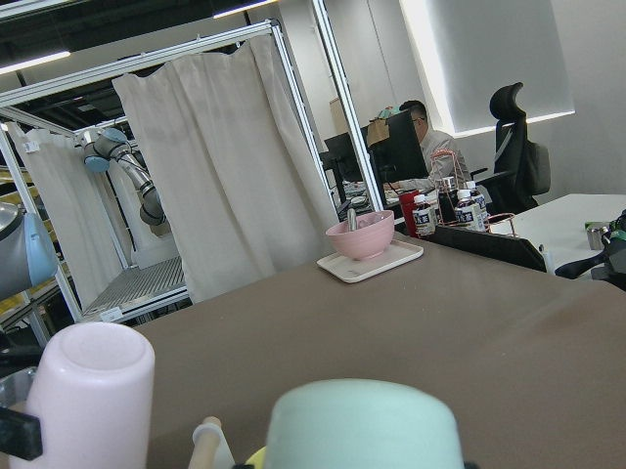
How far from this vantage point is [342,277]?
3.590ft

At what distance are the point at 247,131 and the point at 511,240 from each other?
1.331 meters

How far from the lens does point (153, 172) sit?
6.232 feet

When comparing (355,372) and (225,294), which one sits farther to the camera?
(225,294)

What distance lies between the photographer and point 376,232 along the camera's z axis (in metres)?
1.187

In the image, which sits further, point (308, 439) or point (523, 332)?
point (523, 332)

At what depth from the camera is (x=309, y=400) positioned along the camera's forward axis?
0.411 ft

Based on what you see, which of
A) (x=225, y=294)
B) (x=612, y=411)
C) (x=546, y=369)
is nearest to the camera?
(x=612, y=411)

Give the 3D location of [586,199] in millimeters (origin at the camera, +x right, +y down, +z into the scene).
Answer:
(881, -108, 1463)

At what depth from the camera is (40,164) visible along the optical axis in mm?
2100

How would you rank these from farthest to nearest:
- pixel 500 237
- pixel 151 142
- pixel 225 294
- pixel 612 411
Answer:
1. pixel 151 142
2. pixel 225 294
3. pixel 500 237
4. pixel 612 411

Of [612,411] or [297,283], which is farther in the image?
[297,283]

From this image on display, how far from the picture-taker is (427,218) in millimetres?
1266

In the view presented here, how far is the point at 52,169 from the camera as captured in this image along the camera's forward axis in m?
2.146

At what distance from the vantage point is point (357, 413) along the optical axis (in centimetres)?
11.6

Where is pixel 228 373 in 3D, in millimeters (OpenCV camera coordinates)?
(-152, 249, 799)

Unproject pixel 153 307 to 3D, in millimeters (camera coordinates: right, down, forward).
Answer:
(-706, 326, 1981)

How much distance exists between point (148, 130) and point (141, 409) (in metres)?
1.800

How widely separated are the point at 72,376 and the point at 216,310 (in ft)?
3.247

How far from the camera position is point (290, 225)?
1.990m

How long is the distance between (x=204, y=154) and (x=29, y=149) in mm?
851

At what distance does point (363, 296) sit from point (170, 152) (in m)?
1.277

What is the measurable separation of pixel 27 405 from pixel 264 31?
6.363 ft
